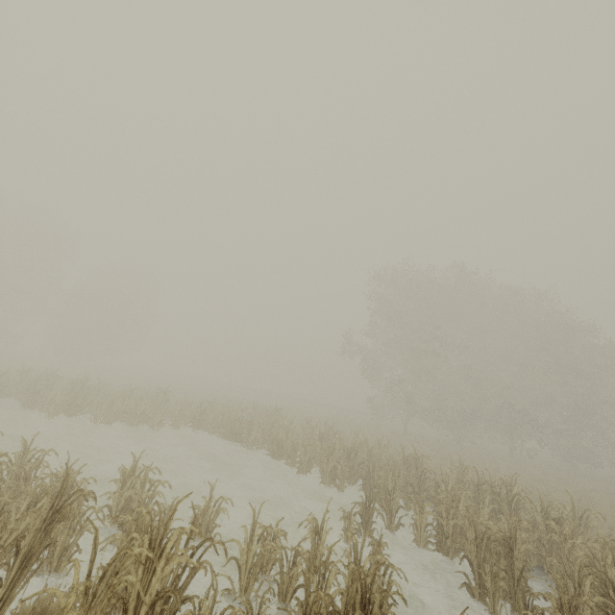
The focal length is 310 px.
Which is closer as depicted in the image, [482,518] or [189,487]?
[482,518]

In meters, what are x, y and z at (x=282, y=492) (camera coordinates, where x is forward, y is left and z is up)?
(12.06, 1.00, -7.26)

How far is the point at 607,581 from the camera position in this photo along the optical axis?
5.88 metres

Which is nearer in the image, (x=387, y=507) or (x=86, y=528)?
(x=86, y=528)

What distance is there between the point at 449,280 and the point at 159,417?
2773 cm

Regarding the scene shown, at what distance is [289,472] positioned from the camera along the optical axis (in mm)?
13930

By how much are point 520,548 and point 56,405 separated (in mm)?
18374

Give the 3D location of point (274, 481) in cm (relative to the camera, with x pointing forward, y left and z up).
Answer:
(1305, 141, -740)

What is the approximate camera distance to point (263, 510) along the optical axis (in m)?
10.3

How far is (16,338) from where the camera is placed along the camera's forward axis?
34438 mm

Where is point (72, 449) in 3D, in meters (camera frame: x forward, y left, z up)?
(12.73, 9.72, -5.87)

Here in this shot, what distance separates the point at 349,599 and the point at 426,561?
5707 millimetres

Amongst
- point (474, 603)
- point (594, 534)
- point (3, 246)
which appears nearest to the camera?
point (474, 603)

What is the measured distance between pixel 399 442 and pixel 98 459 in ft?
66.3

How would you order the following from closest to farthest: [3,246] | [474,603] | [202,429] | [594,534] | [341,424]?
1. [474,603]
2. [594,534]
3. [202,429]
4. [341,424]
5. [3,246]

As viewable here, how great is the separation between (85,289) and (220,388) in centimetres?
2325

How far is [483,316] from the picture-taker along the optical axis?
1214 inches

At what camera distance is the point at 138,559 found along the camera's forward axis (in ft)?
10.5

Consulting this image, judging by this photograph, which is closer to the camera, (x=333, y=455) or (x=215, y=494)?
(x=215, y=494)
